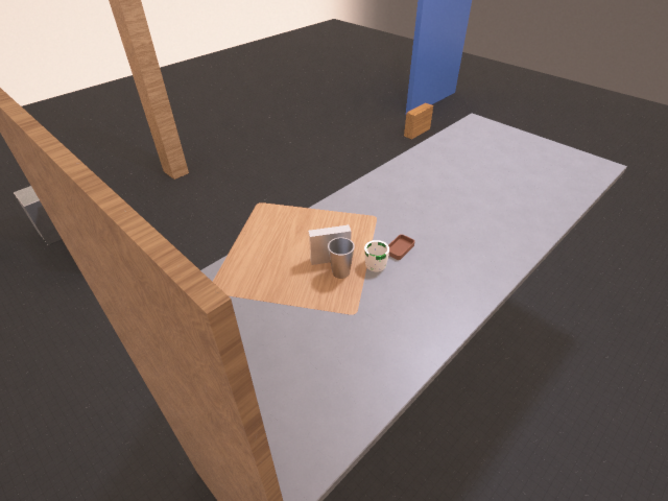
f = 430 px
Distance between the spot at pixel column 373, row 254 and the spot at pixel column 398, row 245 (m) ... 0.092 metres
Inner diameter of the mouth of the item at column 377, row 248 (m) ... 0.056 metres
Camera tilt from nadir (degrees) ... 48 degrees
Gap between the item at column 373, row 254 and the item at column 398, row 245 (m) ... 0.022 metres
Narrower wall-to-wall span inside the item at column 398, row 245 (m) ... 0.047 metres
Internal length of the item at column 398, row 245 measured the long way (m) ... 0.082 metres
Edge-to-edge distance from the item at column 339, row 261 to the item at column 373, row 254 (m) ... 0.037 metres
